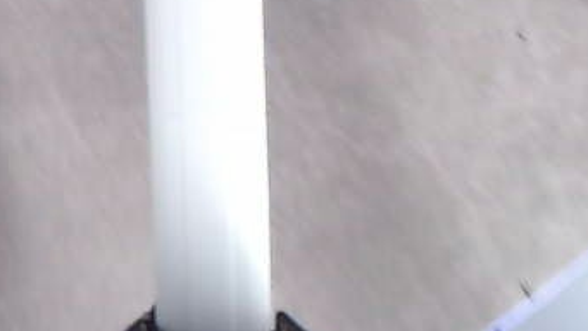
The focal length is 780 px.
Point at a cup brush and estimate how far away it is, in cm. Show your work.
Pixel: (206, 164)
Endpoints: (151, 166), (265, 162)
Span in pixels = √((265 - 151)² + (166 - 162)²) = 114 px
Actual span ≈ 1.7 cm
Distance = focal length · actual span / span in pixels = 780 · 1.7 / 114 = 11.6 cm
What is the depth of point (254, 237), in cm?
11.6
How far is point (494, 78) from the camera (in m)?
0.46
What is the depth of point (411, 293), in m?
0.38
